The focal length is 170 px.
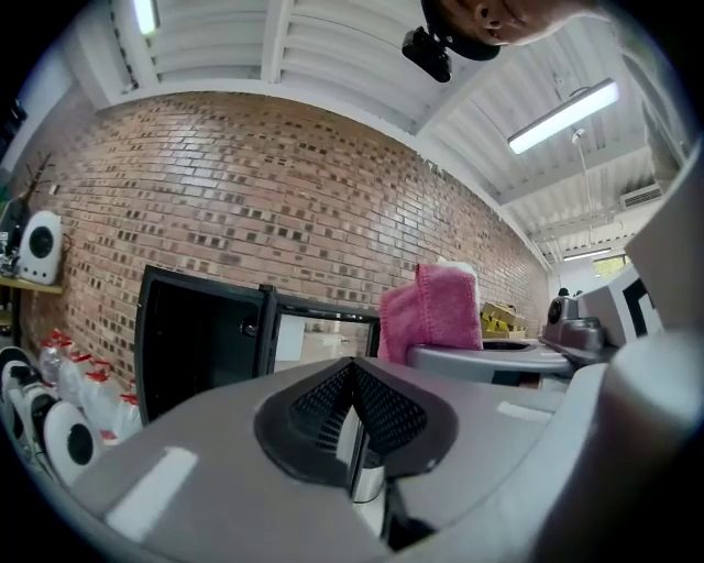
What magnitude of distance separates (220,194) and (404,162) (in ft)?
4.228

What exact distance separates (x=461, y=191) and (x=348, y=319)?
1788 mm

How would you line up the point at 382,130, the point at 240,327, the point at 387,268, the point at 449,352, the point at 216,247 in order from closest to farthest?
the point at 449,352
the point at 240,327
the point at 216,247
the point at 387,268
the point at 382,130

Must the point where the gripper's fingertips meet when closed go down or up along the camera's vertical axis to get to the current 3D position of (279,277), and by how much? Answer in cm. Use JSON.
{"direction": "up", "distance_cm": 5.7}

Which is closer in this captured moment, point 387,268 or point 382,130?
point 387,268

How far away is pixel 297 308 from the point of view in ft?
1.167

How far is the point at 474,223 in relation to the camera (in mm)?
1418

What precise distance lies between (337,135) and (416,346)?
134.2 centimetres

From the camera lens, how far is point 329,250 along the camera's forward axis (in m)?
0.831

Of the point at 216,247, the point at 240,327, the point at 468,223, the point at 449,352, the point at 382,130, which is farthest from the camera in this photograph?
the point at 468,223

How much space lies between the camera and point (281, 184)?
77.4 cm

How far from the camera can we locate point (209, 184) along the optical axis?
2.072 feet

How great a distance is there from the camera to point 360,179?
95.8 cm

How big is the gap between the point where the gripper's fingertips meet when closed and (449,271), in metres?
0.087

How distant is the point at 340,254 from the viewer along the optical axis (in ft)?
2.791

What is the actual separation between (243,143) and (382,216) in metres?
0.953

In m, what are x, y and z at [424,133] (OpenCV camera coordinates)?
(0.724, -1.447, 1.266)

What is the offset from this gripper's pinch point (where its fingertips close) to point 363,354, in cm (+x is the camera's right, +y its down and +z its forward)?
(3.1, 19.2, 39.6)

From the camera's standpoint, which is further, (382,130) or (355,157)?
(382,130)

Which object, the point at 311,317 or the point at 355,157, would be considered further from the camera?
the point at 355,157

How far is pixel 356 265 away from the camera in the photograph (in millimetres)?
877

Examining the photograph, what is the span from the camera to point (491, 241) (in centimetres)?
152.2

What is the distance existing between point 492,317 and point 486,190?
1.800 m

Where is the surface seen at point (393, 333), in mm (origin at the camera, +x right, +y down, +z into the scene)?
(31, 41, 119)

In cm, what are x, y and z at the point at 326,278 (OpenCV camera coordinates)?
(-12.4, 0.1, 80.9)

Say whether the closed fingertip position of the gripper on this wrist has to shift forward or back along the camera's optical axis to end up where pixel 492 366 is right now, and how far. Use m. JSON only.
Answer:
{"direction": "back", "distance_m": 0.050}

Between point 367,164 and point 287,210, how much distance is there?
65.4 cm
